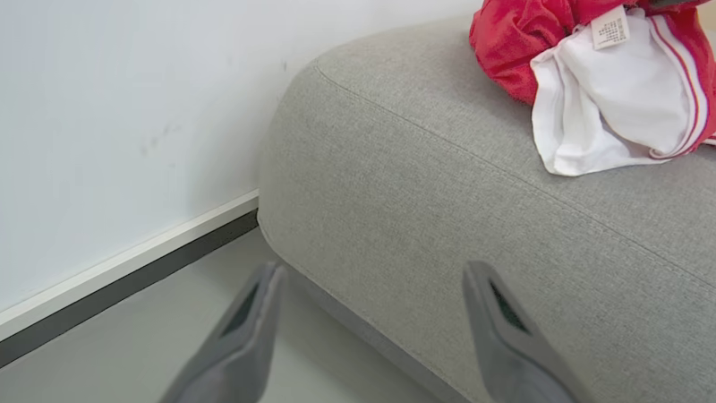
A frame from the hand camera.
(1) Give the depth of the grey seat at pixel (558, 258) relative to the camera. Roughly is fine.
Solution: ~33 cm
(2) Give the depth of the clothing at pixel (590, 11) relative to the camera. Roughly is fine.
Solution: ~36 cm
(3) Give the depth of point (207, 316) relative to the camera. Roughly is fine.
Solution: ~56 cm
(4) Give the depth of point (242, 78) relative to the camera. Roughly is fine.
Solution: ~55 cm
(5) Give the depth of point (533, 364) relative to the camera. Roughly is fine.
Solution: ~7 cm
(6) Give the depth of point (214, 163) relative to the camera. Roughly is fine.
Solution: ~58 cm
